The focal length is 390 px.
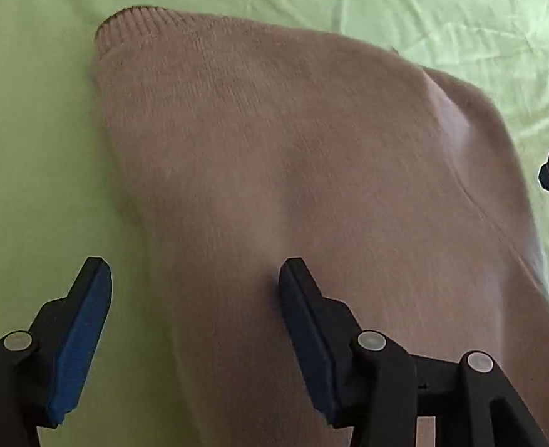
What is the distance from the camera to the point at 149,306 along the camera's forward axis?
0.558 feet

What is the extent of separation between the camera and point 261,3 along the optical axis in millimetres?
236

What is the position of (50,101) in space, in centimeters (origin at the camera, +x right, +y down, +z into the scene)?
(-11.8, -6.3, 17.3)

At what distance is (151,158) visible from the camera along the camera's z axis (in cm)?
15.0

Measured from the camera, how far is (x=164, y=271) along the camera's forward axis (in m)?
0.14

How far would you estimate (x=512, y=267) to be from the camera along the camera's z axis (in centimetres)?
18.7

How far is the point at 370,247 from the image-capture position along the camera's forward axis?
0.491 ft

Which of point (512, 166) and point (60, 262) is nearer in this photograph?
point (60, 262)

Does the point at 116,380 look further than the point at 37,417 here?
Yes

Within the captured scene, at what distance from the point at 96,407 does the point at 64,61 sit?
7.18 inches

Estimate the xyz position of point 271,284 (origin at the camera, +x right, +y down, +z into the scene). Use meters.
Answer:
(0.000, 0.020, 0.130)

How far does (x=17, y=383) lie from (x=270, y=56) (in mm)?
162

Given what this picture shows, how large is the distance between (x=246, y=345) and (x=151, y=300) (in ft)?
0.22

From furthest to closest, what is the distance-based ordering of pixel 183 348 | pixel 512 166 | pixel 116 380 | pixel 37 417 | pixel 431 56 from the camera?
pixel 431 56, pixel 512 166, pixel 116 380, pixel 183 348, pixel 37 417

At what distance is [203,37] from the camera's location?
0.17 metres

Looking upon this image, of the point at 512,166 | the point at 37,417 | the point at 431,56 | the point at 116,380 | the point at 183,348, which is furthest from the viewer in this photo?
the point at 431,56

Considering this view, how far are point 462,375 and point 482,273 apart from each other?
119mm

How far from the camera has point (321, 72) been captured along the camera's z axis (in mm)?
171

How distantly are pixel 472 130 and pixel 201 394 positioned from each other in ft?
0.69

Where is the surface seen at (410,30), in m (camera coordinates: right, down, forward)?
(0.123, -0.155, 0.286)

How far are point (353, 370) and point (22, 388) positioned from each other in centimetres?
6.8

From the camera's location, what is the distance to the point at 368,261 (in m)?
0.15
